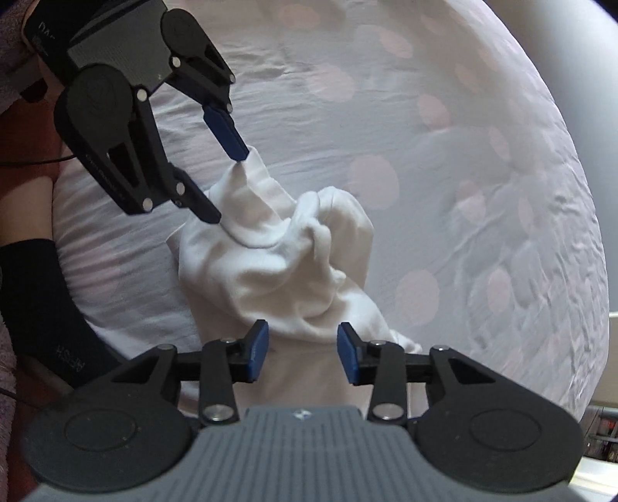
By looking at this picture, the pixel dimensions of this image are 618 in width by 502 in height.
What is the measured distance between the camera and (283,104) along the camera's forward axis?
1.006ft

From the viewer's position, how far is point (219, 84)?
0.556 ft

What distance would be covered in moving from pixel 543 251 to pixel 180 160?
658 millimetres

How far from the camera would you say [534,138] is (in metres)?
0.511

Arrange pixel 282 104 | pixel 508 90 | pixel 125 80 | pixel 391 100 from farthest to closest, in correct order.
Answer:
pixel 508 90, pixel 391 100, pixel 282 104, pixel 125 80

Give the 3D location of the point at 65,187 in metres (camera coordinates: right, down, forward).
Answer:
(-0.260, -0.080, 0.226)

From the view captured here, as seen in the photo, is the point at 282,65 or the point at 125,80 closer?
the point at 125,80

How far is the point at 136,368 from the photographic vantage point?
0.075 m

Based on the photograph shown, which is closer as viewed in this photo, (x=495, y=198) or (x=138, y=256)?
(x=138, y=256)

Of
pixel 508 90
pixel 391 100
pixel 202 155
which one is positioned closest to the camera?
pixel 202 155

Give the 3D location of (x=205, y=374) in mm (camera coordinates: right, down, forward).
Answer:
(-27, 31, 72)

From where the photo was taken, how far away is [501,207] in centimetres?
41.1

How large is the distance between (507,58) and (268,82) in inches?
32.68

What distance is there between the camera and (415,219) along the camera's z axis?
0.342 m

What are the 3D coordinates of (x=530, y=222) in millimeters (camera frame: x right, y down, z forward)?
(449, -76, 444)

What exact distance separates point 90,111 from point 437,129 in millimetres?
436

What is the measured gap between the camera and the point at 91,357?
0.697ft

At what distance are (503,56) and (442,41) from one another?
0.348m

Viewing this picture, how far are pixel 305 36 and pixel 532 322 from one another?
0.631 m

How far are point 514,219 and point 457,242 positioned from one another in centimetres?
18.5

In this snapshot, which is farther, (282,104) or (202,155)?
(282,104)

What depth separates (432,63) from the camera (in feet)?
1.343

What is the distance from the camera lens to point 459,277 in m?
0.361
